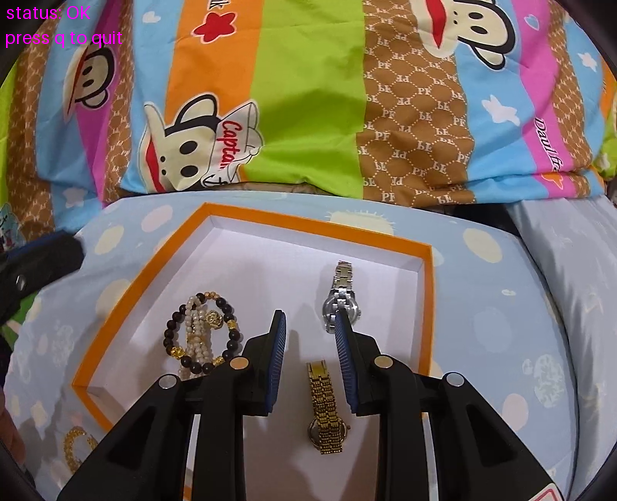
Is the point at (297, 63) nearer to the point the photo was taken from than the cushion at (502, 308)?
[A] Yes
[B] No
[B]
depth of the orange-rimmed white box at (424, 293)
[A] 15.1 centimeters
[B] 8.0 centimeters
[A]
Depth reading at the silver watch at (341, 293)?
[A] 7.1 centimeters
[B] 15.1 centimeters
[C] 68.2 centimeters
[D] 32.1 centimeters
[B]
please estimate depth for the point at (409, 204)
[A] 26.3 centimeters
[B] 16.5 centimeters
[A]
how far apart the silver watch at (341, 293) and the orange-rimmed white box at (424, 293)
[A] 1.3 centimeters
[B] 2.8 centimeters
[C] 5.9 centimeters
[C]
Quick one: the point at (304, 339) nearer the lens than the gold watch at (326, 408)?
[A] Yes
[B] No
[B]
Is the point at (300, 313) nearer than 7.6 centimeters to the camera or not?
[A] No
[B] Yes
[A]
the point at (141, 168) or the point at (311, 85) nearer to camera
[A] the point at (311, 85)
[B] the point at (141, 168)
[A]
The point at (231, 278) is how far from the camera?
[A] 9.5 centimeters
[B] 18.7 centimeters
[B]
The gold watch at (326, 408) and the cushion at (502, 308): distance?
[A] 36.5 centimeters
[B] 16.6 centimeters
[B]
